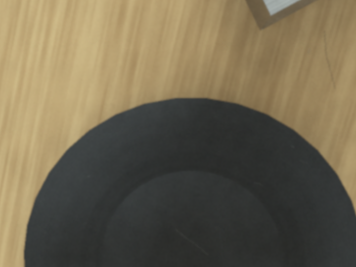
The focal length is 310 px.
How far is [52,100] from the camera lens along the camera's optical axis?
6.70 inches

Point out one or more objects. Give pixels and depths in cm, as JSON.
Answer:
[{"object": "plate", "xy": [190, 244], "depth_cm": 16.5}]

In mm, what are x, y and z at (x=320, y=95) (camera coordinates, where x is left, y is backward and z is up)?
(-74, -159, 19)

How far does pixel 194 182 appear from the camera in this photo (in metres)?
0.163

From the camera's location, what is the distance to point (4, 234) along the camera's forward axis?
0.177 m

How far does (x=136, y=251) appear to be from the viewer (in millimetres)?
167

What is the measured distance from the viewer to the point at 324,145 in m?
0.161

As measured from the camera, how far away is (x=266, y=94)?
0.161 m

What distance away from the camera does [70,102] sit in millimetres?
169

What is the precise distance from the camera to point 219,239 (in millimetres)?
163

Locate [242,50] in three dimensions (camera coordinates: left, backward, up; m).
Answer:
(-0.034, -0.161, 0.042)
